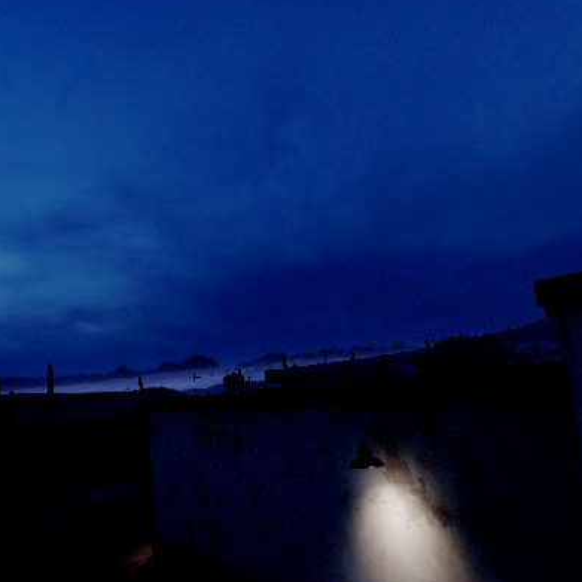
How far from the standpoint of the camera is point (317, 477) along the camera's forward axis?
7.60 m

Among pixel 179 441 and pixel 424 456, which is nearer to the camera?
pixel 424 456

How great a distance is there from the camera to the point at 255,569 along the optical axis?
875cm

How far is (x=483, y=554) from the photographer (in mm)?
5539

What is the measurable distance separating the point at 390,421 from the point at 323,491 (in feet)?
6.14

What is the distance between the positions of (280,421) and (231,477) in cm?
211

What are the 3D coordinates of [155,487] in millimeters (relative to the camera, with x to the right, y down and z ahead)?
(-3599, 5241, 12092)

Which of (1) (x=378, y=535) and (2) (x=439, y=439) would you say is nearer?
(2) (x=439, y=439)

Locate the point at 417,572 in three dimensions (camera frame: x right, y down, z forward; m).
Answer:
(1.64, 3.71, 6.16)

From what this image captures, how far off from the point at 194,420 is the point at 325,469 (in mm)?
4214

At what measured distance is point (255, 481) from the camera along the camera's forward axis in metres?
8.85

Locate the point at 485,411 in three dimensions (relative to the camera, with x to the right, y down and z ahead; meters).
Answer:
(2.24, 1.42, 5.61)

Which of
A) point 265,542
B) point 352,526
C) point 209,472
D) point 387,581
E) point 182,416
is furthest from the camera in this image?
point 182,416

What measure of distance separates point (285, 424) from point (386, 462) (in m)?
2.18

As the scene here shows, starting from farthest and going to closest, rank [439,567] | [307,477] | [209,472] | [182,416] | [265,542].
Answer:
[182,416]
[209,472]
[265,542]
[307,477]
[439,567]

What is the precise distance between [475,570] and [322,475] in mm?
2581

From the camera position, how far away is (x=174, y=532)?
11.2 metres

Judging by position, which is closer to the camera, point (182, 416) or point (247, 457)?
point (247, 457)

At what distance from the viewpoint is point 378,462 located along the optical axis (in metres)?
6.14

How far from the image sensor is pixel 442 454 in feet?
19.6

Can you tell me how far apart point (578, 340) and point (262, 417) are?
243 inches

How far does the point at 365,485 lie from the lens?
6.87 metres

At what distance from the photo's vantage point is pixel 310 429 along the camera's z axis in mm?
7779
